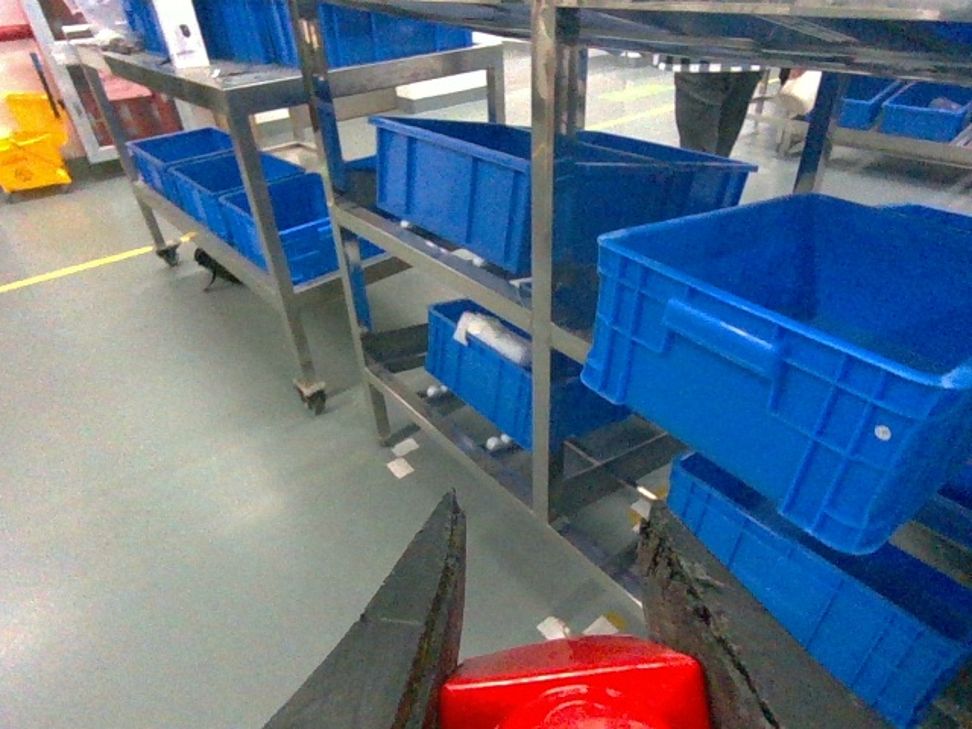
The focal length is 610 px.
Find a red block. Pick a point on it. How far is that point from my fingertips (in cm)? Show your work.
Where the fingertips would meet: at (548, 516), depth ≈ 10.1 cm
Red block: at (577, 688), depth ≈ 7.3 cm
Forward = object depth - fingertip depth = 7.3 - 10.1 = -2.8 cm
Right of the fingertips ≈ 0.1 cm
Down from the fingertips ≈ 1.5 cm
Total distance = sqrt(forward^2 + right^2 + down^2) = sqrt((-2.8)^2 + 0.1^2 + 1.5^2) = 3.2 cm
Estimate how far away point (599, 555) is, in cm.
101.6
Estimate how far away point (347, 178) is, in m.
1.25
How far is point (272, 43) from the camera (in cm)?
165.6
